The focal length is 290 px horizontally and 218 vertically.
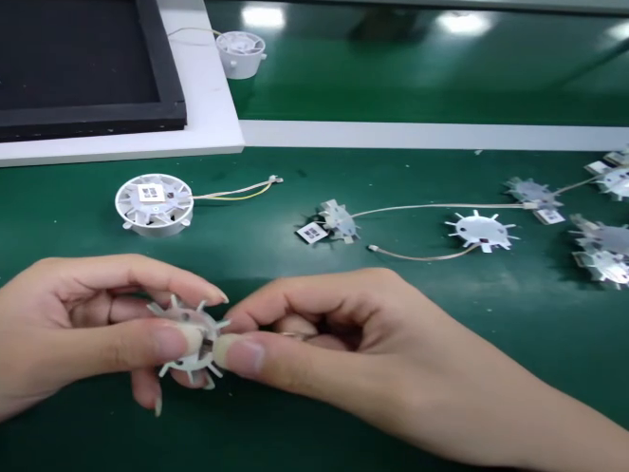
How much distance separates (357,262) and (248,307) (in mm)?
134

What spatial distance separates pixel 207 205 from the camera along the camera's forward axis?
0.211 meters

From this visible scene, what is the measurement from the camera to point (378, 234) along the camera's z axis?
0.867ft

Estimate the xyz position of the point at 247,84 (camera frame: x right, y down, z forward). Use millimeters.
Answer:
(-338, -1138, 1529)

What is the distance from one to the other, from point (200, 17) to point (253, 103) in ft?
4.571

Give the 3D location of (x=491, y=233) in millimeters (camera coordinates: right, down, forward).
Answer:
(120, -7, 284)

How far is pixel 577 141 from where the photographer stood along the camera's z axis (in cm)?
38.8

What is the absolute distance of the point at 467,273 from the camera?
0.280m

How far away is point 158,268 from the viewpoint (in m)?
0.112

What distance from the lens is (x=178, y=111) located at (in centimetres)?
18.4

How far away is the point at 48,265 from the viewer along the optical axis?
0.317 ft

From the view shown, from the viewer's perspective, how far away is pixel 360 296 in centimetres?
13.0

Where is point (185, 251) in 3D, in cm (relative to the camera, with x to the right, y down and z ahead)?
(-8.7, 1.7, 19.7)

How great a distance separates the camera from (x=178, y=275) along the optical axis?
11.4 centimetres
